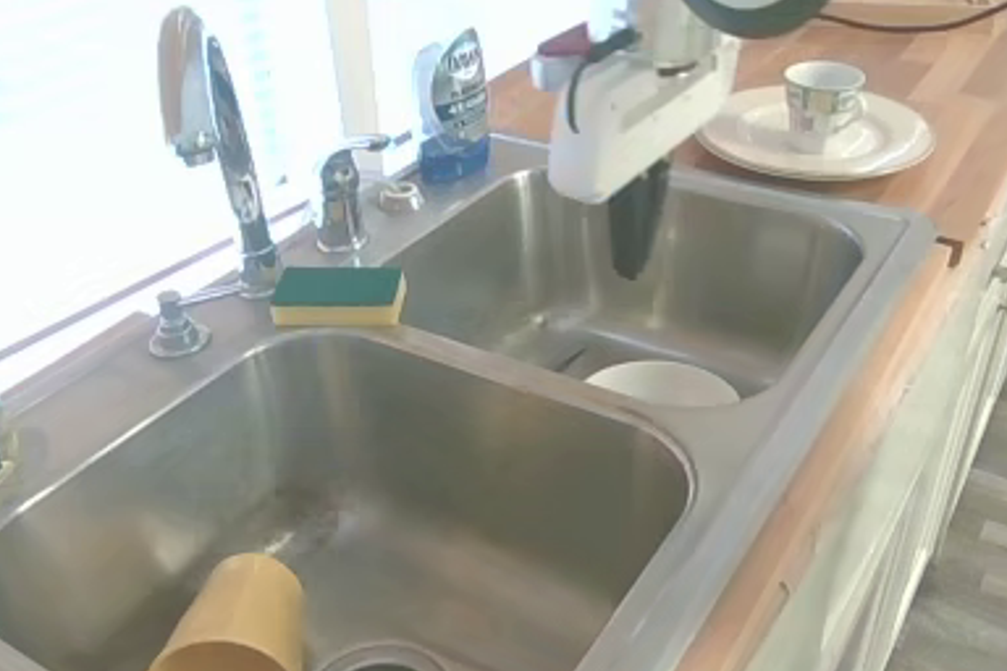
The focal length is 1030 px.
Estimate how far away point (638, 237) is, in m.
0.746
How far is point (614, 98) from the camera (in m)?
0.628
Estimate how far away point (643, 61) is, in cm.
65.3
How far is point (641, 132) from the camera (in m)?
0.674
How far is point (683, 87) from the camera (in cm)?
71.2
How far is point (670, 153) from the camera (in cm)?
74.2
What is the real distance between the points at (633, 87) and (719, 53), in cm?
12.9
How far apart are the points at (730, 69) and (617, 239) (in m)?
0.150
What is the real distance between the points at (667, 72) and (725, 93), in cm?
11.9
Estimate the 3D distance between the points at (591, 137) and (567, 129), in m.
0.017
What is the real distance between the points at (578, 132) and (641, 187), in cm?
10.2
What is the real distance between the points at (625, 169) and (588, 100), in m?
0.064
